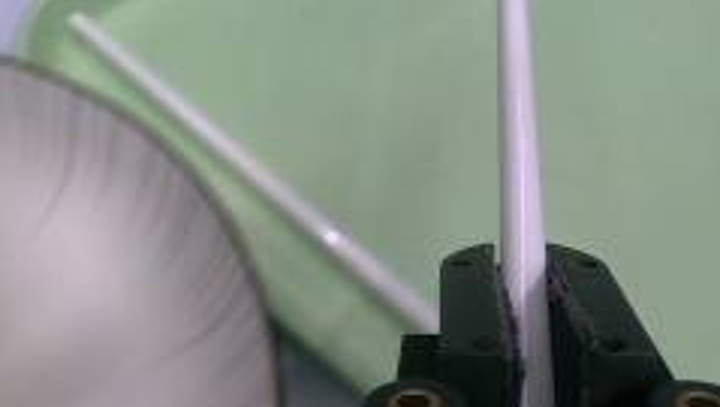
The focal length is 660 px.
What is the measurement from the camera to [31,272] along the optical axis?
15.6 centimetres

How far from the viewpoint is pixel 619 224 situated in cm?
17.5

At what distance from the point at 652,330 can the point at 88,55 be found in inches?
6.68

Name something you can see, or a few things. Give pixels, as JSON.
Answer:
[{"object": "stick", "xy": [519, 125]}]

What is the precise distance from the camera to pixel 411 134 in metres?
0.190

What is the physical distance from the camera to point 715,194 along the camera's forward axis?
7.13 inches

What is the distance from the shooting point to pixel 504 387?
6.7 cm

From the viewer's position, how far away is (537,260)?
8.9 centimetres

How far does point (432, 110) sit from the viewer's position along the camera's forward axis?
0.195 metres

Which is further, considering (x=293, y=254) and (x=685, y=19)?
(x=685, y=19)

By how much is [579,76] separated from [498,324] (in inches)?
5.95

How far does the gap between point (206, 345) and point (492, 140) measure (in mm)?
99

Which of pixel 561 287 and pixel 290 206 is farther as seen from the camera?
pixel 290 206

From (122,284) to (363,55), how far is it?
0.099 m

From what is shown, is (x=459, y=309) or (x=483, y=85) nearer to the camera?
(x=459, y=309)

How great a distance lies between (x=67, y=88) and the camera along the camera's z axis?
15.5cm

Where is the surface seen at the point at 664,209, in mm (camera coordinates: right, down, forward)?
(87, 1, 178)

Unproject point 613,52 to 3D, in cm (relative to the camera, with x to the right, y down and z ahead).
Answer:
(8.4, -5.0, 21.1)
